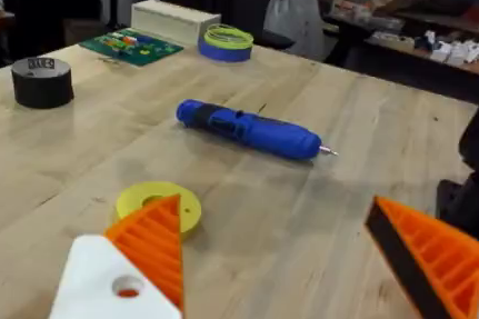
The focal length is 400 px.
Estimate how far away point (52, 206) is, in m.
0.43
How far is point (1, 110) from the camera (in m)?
0.59
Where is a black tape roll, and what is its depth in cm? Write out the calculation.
Location: (42, 80)
Opposite edges: (13, 82), (71, 82)
Size in pixels = 71 - 13 = 58 px
Real size ~ 8.1 cm
Depth = focal length * real size / size in pixels = 400 * 8.1 / 58 = 55.9 cm
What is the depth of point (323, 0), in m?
1.86
